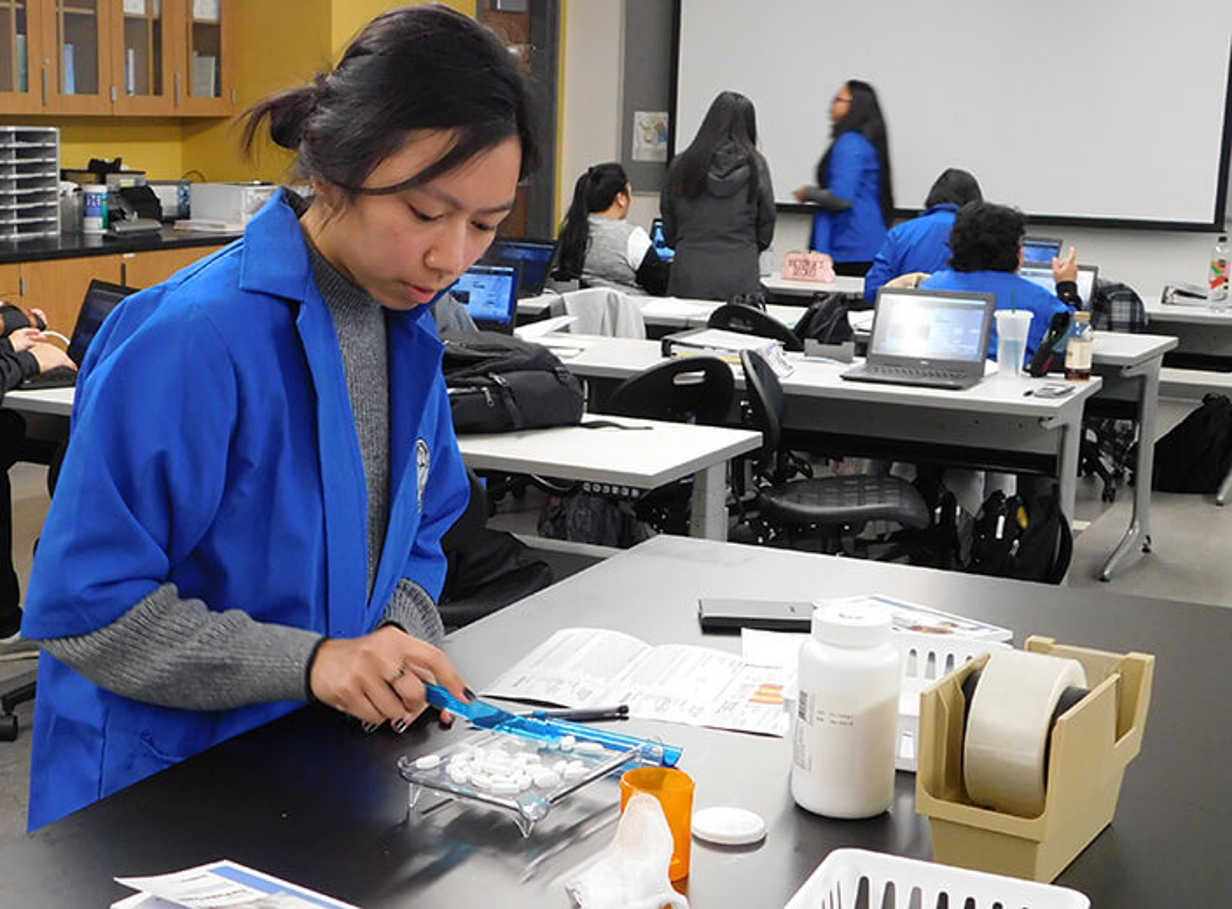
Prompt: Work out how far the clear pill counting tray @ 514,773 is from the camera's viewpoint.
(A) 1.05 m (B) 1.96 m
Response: (B)

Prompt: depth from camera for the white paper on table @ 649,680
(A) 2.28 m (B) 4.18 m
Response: (A)

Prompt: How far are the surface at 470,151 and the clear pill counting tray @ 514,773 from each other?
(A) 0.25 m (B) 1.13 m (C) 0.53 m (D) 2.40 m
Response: (C)

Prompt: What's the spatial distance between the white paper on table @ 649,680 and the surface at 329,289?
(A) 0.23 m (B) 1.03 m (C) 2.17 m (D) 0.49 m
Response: (D)

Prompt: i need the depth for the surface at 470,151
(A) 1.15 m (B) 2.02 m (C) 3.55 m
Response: (B)

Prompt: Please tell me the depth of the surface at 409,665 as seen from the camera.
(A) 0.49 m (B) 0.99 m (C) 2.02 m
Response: (C)

